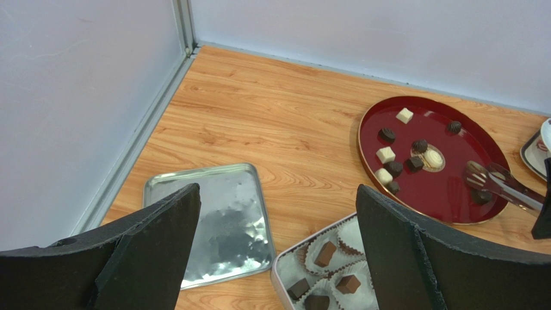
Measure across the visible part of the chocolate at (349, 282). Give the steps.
Actual size ≈ 2.8 cm
Edges: (342, 293), (355, 276)
Size in pixels = √((355 − 342)² + (293 − 276)²) = 21 px
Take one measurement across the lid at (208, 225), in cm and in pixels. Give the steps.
Actual size ≈ 18.8 cm
Edges: (196, 169), (220, 281)
Size in pixels = √((220 − 196)² + (281 − 169)²) = 115 px
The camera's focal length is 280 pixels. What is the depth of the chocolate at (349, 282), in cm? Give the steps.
Distance = focal length × actual size ÷ size in pixels = 280 × 2.8 ÷ 21 = 37.3 cm
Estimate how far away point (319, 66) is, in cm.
69.4
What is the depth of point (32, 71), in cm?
32.8
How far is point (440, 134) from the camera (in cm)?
59.8
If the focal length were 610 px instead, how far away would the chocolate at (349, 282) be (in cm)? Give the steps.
Distance = focal length × actual size ÷ size in pixels = 610 × 2.8 ÷ 21 = 81.3 cm
